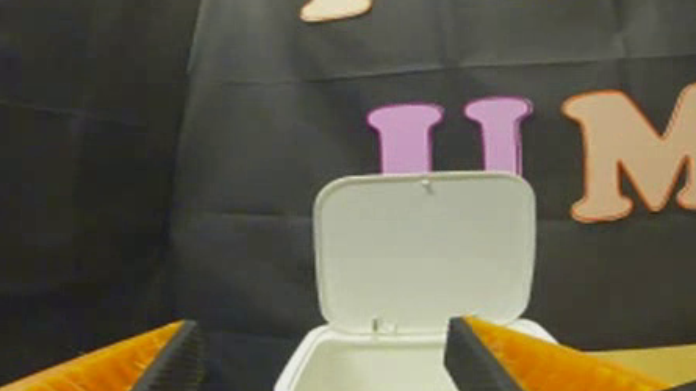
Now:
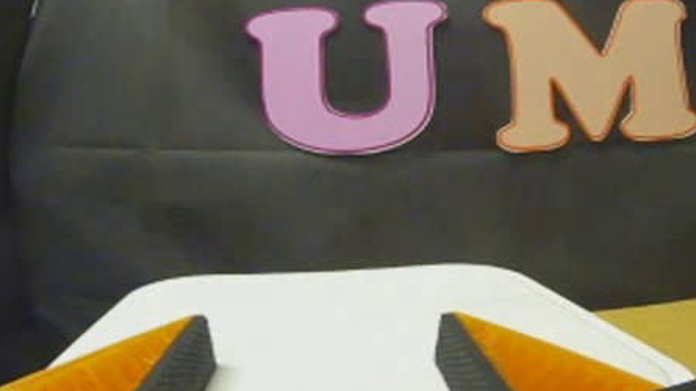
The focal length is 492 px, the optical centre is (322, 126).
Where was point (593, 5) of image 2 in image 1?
[657, 94]
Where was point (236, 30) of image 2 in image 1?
[359, 121]
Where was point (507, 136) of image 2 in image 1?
[580, 210]
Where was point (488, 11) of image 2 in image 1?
[567, 105]
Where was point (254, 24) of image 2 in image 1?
[373, 116]
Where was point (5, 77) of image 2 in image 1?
[160, 154]
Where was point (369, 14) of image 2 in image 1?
[469, 110]
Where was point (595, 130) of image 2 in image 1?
[654, 202]
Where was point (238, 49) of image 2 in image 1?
[361, 137]
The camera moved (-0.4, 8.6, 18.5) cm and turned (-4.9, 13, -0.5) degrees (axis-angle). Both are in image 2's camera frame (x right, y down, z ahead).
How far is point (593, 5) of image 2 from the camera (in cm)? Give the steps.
Match in image 1: (657, 94)
Lens distortion: too large to triangulate
Depth: about 70.8 cm
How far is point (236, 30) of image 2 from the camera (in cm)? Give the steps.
Match in image 1: (359, 121)
Lens distortion: too large to triangulate
Depth: about 84.9 cm
